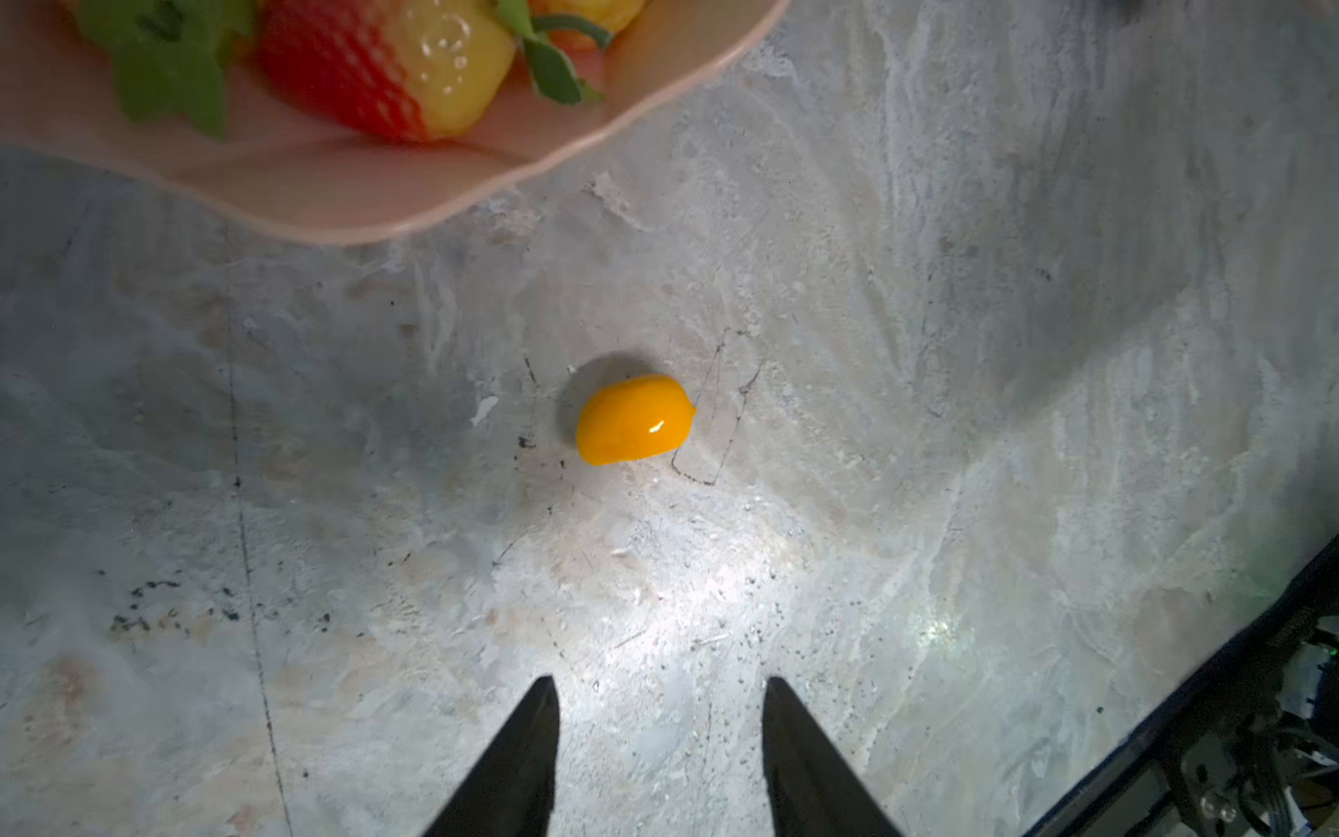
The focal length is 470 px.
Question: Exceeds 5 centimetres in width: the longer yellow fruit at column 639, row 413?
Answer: No.

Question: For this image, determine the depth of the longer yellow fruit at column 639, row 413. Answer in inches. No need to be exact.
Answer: 6 inches or so.

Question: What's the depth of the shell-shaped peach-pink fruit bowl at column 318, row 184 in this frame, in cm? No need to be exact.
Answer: Looks like 10 centimetres.

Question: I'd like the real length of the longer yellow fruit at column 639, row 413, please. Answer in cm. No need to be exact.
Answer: It's about 4 centimetres long.

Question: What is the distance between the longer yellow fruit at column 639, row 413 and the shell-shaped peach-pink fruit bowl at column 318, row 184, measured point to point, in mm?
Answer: I'd say 94 millimetres.

